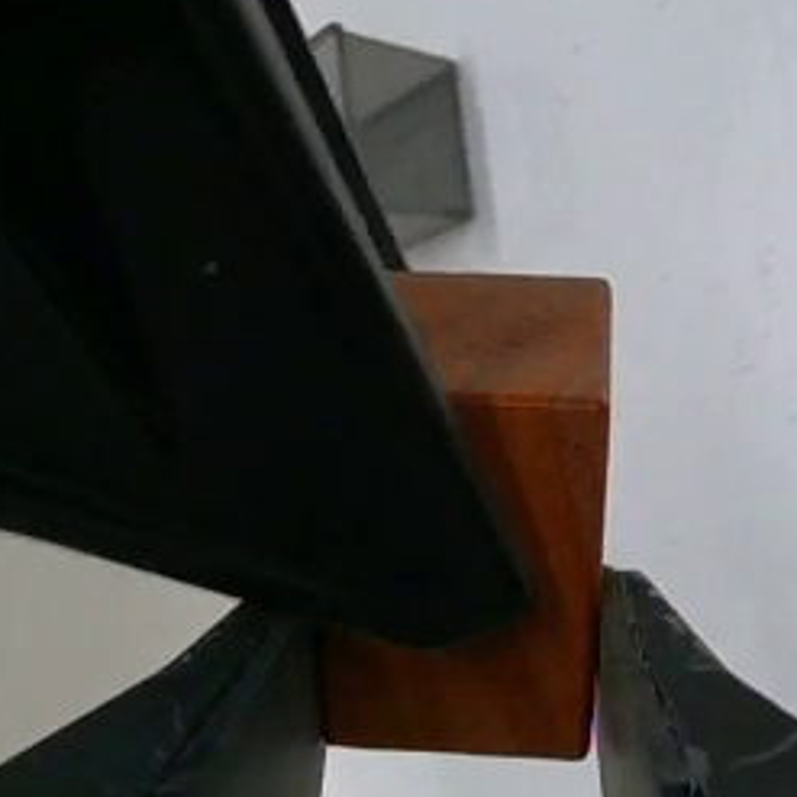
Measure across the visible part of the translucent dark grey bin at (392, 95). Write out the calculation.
Physical size ≈ 8.0 cm
Edge pixels: (376, 41), (457, 223)
Size in pixels = √((457 - 376)² + (223 - 41)²) = 199 px
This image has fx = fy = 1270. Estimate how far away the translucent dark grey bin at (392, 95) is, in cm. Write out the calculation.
Depth = focal length · physical size / size in pixels = 1270 · 8.0 / 199 = 51.1 cm
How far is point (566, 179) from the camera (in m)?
0.498
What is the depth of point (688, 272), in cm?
45.2
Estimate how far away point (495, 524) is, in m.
0.114
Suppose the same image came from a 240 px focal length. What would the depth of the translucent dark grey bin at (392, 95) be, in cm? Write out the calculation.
Depth = focal length · physical size / size in pixels = 240 · 8.0 / 199 = 9.6 cm
